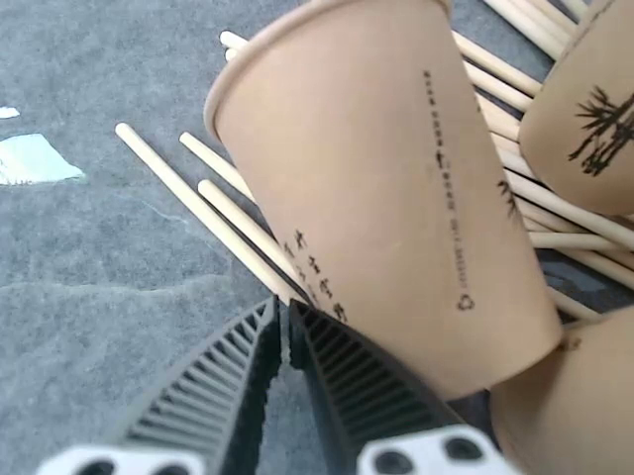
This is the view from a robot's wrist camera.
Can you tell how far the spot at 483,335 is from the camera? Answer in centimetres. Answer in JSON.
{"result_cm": 10.2}
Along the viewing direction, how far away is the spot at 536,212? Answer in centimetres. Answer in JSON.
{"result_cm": 15.9}
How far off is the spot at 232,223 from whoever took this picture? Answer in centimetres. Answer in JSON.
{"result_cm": 16.3}
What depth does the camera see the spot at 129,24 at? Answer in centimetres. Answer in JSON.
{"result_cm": 18.5}
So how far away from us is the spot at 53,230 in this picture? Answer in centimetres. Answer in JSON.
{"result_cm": 16.1}
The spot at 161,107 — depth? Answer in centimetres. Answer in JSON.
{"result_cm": 17.5}
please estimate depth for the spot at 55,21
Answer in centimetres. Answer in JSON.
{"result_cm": 18.4}
